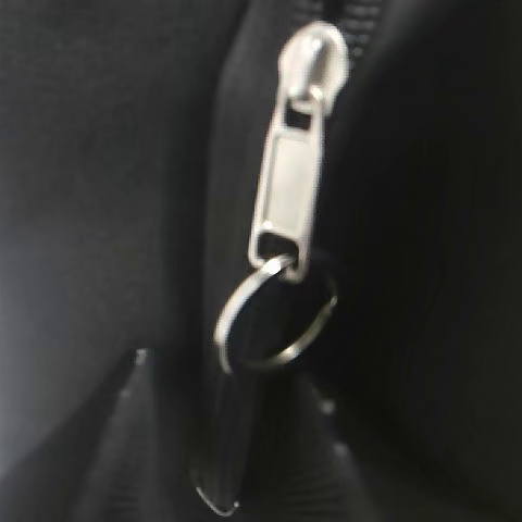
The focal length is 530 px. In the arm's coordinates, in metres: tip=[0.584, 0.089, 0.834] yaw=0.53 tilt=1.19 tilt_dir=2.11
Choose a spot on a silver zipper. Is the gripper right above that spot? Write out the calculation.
Silver zipper: pixel (295, 163)
Spot straight below the gripper: (220, 390)
Gap right in the image ≈ 0.014 m
Gap up in the image ≈ 0.012 m
Image right, in the arm's axes = (cos(yaw), sin(yaw)) = (cos(0.53), sin(0.53)) = (0.863, 0.506)
Image up, in the arm's axes = (-sin(yaw), cos(yaw)) = (-0.506, 0.863)
Move = gap right * image right + gap up * image up = 0.014 * (0.863, 0.506) + 0.012 * (-0.506, 0.863) = (0.006, 0.017) m
New position = tip + move = (0.584, 0.089) + (0.006, 0.017) = (0.590, 0.106) m
Length of the move = sqrt(0.006^2 + 0.017^2) = 0.018 m
Lined up (within 0.02 m)? 0.018 < 0.02, so yes
